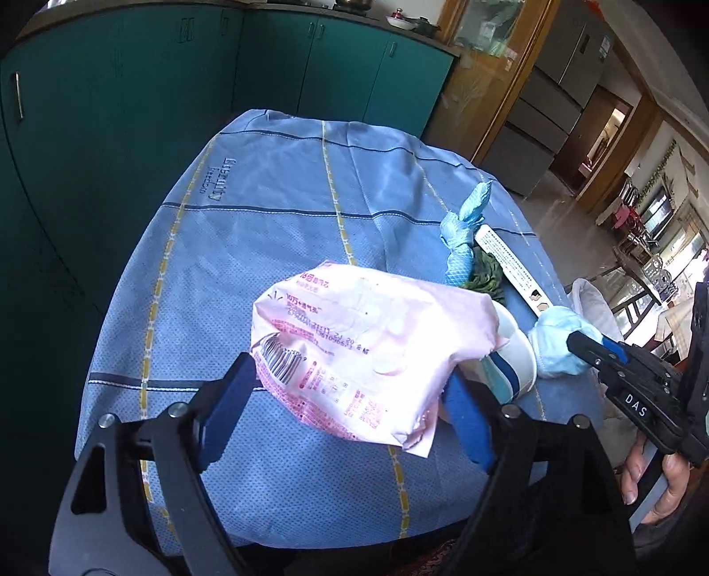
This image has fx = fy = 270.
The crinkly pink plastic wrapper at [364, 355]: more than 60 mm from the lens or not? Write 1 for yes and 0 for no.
1

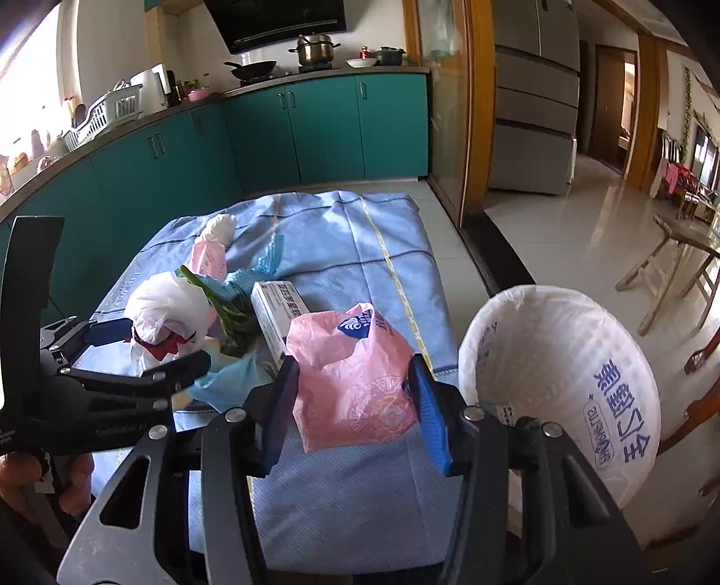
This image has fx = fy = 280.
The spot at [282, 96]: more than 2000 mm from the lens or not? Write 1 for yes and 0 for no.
0

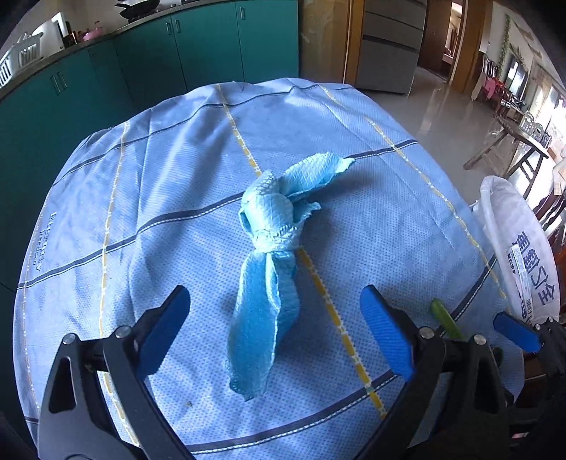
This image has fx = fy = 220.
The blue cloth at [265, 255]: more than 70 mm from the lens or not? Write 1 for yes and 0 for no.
1

